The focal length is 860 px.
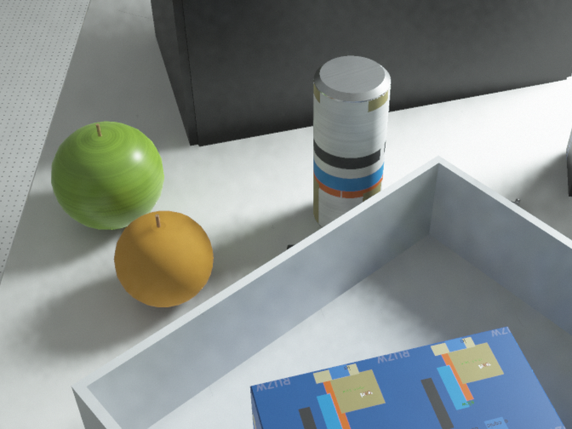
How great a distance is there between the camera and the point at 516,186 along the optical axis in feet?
2.300

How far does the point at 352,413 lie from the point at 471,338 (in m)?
0.089

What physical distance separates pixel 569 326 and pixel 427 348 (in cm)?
14.0

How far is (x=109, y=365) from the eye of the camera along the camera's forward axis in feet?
1.595

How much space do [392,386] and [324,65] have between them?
23.5cm

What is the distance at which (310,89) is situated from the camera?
73.6cm

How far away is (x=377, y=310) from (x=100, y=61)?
0.405m

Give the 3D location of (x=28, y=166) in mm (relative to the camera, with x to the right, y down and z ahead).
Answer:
(-539, -101, 1819)

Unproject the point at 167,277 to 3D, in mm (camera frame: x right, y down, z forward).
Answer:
(-79, 42, 574)

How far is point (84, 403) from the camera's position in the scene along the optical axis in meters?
0.469

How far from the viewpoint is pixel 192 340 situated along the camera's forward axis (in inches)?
20.51

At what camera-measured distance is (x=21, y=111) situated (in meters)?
1.958

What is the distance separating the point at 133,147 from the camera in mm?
633

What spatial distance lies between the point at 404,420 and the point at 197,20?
13.95 inches

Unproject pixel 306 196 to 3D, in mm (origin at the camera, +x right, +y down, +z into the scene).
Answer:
(16, -15, 697)

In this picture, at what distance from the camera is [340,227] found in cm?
56.7

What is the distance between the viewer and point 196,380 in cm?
54.7

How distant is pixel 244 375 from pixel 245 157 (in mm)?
229
